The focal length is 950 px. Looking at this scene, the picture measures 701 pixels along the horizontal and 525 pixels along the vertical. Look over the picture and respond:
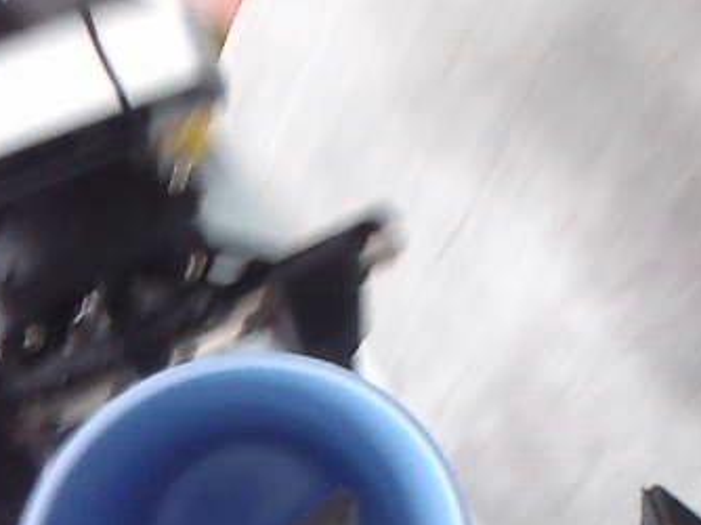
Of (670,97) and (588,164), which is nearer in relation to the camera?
(670,97)

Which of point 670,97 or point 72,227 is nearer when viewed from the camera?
point 72,227

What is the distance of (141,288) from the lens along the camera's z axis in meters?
0.279

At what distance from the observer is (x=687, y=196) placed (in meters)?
0.394

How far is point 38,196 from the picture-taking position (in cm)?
26.3

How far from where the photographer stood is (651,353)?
39.2 cm

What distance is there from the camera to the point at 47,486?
139mm

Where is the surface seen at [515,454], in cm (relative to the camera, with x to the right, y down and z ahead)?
(7.9, 9.3, 45.0)

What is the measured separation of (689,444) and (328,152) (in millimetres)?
390

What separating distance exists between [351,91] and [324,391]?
0.558m

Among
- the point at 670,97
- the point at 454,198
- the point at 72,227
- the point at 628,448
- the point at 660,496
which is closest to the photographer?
the point at 660,496

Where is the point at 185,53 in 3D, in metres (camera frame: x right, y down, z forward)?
(-0.041, -0.053, 0.256)

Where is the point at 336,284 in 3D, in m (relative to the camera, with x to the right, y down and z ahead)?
(-0.004, 0.007, 0.297)

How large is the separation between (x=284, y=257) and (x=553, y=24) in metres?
0.271

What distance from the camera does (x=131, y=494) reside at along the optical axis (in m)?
0.153

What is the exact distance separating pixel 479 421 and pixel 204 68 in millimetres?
276

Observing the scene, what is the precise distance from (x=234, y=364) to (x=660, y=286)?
0.295 metres

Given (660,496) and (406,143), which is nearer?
(660,496)

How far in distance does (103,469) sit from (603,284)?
12.51 inches

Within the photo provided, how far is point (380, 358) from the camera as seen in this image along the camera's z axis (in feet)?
1.875

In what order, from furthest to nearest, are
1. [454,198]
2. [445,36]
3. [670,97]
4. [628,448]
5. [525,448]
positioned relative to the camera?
[445,36] → [454,198] → [525,448] → [670,97] → [628,448]

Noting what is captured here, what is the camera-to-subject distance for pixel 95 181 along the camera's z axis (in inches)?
10.44

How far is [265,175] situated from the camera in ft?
2.542
